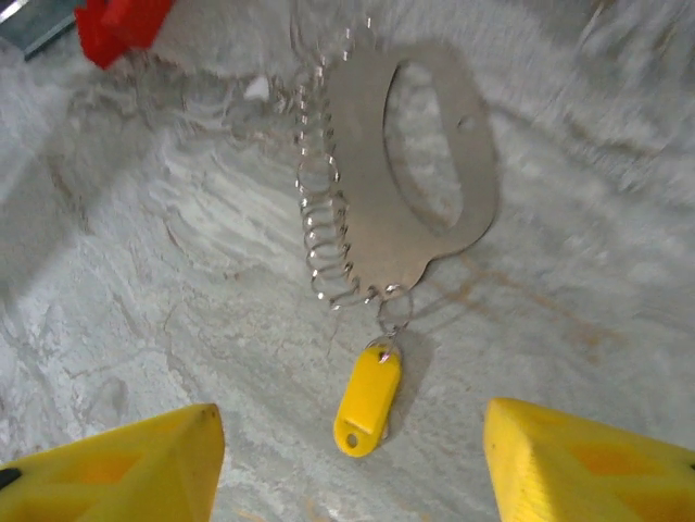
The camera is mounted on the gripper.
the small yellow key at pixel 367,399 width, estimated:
0.8in.
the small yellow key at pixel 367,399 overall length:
2.0in.
